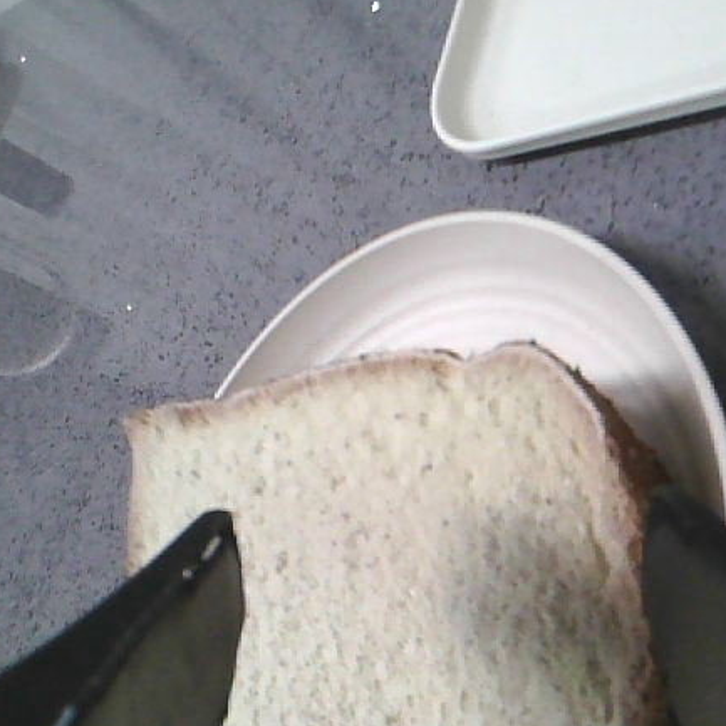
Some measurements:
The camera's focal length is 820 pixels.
### Give the along-axis distance from the fingertip plane to the bread.
0.040 metres

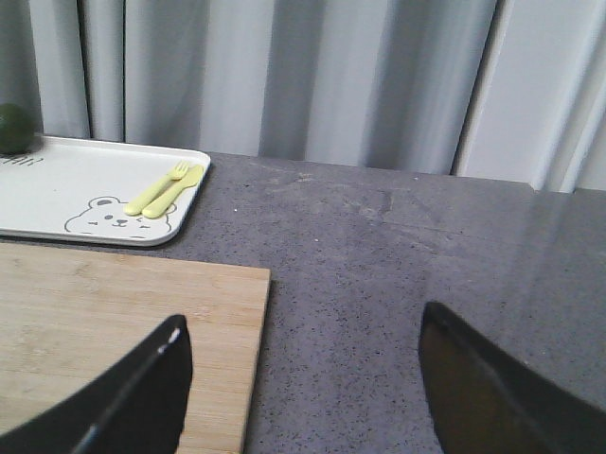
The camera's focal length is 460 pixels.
### Give the along-axis distance from the fingertip plane to the cutting board at pixel (77, 307).
0.239 metres

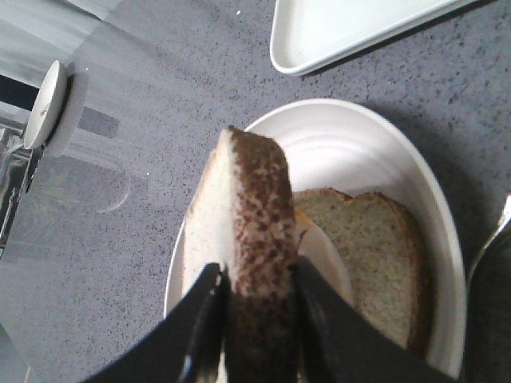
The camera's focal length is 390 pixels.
### Give the along-axis distance from the fingertip plane to the bread at pixel (373, 231).
0.043 metres

